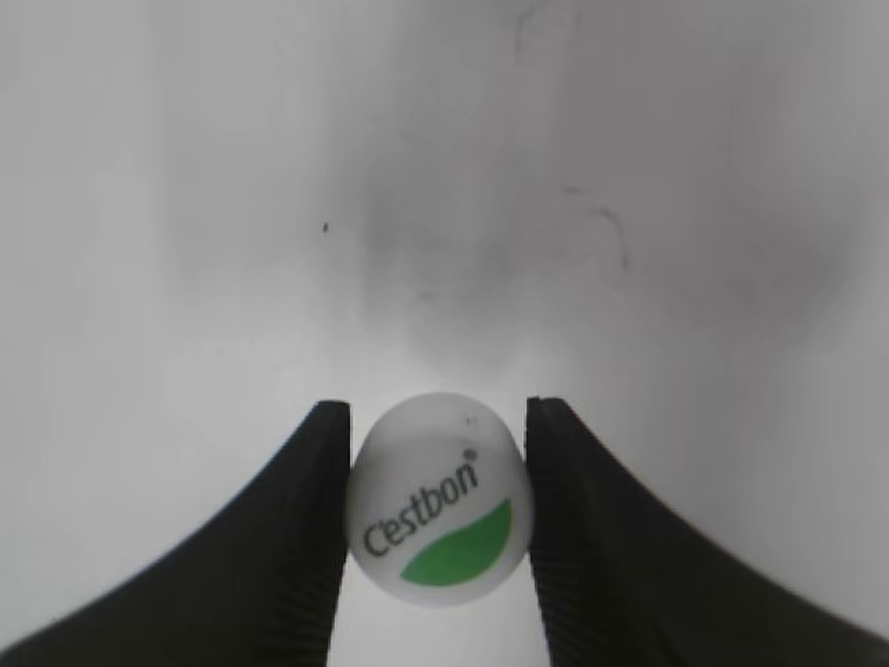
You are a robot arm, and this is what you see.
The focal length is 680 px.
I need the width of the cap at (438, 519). About 0.029 m
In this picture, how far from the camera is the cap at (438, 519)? About 0.104 m
